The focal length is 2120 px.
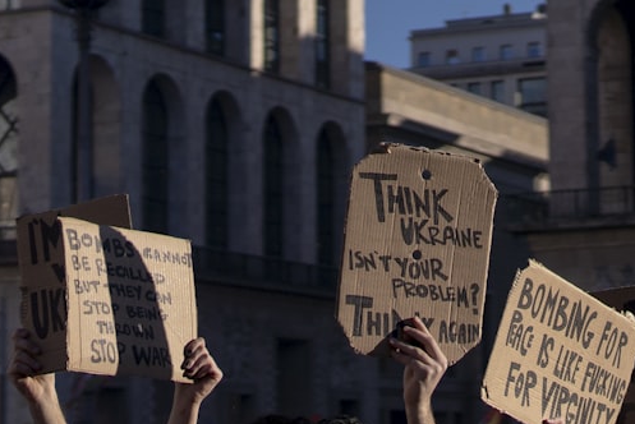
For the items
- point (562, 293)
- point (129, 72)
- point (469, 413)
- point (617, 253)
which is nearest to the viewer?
point (562, 293)

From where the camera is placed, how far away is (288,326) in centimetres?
4814

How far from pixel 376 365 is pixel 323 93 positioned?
6629 mm

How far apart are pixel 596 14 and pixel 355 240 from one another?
33169 mm

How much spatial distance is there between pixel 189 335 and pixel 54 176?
37.0 meters

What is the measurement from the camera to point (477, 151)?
58.3 meters

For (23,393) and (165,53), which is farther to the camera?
(165,53)

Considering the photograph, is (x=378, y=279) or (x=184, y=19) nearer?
(x=378, y=279)

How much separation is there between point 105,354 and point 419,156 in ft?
3.13

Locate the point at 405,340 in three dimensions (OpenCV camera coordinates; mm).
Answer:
(187, 272, 4502)

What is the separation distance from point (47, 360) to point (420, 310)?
1018 mm

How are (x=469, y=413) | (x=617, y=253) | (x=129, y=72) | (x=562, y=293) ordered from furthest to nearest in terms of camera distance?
(x=469, y=413)
(x=129, y=72)
(x=617, y=253)
(x=562, y=293)

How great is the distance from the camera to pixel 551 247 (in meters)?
36.8

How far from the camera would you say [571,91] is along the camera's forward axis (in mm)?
37282

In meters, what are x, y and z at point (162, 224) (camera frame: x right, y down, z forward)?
(-3.26, 0.26, 45.10)

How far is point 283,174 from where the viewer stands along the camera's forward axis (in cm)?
5011

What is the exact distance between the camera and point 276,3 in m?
50.3

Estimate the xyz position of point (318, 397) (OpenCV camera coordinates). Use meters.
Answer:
(0.03, 4.26, 48.67)

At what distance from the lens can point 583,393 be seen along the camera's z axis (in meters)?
4.41

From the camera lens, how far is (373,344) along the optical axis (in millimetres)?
4567

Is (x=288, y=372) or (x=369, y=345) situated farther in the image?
(x=288, y=372)

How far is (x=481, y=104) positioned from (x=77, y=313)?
5430 cm

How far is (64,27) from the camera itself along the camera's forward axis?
4272 cm
